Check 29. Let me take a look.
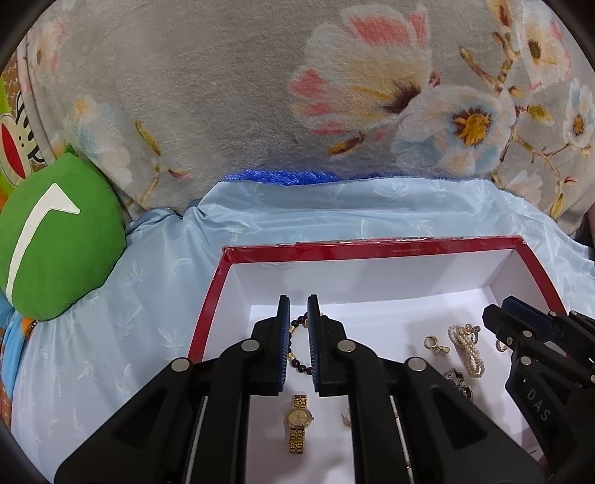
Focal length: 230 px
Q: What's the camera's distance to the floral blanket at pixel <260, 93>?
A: Roughly 9.3 in
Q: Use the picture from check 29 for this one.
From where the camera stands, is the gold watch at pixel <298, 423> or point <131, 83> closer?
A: The gold watch at pixel <298, 423>
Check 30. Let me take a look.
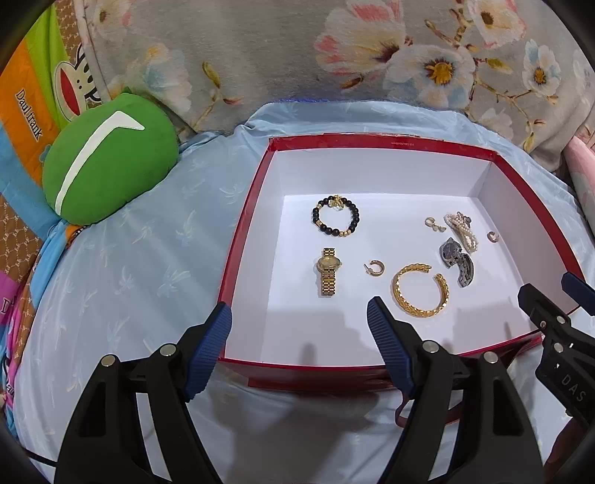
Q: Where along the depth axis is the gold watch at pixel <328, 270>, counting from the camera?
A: Roughly 8.8 in
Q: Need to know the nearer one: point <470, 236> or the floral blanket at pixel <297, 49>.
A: Point <470, 236>
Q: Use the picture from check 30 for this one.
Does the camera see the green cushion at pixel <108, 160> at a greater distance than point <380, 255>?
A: Yes
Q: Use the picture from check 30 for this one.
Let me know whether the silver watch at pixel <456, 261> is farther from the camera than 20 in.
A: No
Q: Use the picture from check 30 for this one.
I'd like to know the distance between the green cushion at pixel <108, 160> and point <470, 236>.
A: Roughly 24.8 in
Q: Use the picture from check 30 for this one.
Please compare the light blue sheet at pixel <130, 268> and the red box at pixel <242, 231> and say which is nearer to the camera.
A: The red box
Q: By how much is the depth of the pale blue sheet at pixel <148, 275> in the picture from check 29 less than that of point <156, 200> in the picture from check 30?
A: 3.1 in
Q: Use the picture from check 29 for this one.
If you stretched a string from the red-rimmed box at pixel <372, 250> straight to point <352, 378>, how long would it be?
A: Roughly 5.4 in
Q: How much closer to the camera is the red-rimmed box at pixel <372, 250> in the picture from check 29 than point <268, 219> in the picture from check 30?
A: 1.9 in
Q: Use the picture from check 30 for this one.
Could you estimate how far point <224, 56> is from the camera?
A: Roughly 12.8 in
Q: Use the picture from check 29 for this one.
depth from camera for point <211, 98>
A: Roughly 9.2 in
